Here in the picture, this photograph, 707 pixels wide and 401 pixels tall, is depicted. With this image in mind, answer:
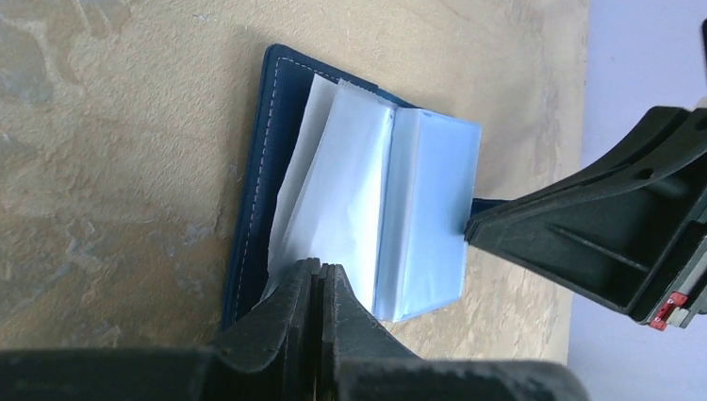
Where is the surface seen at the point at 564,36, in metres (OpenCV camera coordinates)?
(0.201, -0.157, 0.392)

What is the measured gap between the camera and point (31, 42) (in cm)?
8.6

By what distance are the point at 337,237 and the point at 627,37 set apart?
1.668 ft

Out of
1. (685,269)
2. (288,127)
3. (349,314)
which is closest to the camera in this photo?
(349,314)

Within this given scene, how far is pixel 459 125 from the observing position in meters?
0.20

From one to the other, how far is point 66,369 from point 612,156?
0.24 meters

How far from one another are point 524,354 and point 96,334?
41.0 centimetres

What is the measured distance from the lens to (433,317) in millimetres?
248

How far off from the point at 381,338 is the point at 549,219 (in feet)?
0.51

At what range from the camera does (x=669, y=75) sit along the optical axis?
471 millimetres

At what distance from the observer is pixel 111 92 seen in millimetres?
99

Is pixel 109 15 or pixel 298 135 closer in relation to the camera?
pixel 109 15

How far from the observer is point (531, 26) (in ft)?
1.05

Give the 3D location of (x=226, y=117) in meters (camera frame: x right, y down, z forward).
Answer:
(-0.039, -0.026, 0.125)

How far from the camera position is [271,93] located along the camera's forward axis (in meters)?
0.13

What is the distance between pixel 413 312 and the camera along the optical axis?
0.19m

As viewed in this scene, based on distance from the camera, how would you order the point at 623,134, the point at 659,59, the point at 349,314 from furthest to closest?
the point at 623,134, the point at 659,59, the point at 349,314

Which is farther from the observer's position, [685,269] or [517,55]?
[517,55]

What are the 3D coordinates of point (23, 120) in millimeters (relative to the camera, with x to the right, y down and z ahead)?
(-72, -18, 86)

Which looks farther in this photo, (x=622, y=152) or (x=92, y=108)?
(x=622, y=152)

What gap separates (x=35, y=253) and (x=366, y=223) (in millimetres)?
113

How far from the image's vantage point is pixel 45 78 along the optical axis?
3.47 inches

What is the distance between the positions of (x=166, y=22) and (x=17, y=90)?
4.0cm
